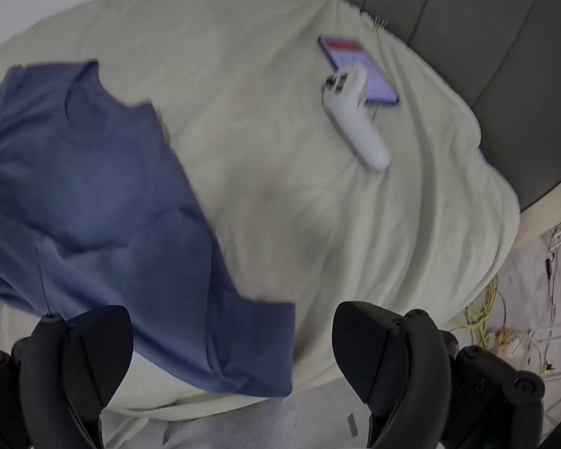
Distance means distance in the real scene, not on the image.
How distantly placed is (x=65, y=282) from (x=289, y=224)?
183 millimetres

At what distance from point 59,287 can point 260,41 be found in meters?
0.381

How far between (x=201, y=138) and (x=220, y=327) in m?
0.166

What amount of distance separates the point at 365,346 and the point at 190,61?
0.341 metres

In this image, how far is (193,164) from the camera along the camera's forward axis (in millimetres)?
195

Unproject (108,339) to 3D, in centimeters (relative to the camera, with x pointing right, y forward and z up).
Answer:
(-6.4, 7.0, -4.8)

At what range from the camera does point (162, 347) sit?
12.5 cm

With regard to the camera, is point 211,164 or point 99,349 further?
point 211,164

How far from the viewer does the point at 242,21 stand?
296 millimetres

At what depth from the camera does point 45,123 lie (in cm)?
17.6

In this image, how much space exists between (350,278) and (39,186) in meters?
0.315

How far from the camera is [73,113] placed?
18.6cm

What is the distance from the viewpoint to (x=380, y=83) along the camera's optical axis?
283 mm

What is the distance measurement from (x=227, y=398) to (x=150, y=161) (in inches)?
8.04

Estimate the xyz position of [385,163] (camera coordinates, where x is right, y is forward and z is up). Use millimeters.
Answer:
(106, 219, 56)

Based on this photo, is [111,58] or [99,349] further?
[111,58]

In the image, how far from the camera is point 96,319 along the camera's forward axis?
66mm

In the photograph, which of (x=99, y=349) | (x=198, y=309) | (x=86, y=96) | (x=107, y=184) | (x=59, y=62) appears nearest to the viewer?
(x=99, y=349)

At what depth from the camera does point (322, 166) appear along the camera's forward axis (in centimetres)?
22.0

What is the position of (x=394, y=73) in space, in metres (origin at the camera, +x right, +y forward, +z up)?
(0.187, 0.291, 0.219)

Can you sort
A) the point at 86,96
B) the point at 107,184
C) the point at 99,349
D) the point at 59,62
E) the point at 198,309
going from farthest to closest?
1. the point at 59,62
2. the point at 86,96
3. the point at 107,184
4. the point at 198,309
5. the point at 99,349

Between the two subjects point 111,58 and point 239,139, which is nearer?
point 239,139

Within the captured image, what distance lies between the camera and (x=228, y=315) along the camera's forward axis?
0.151 m
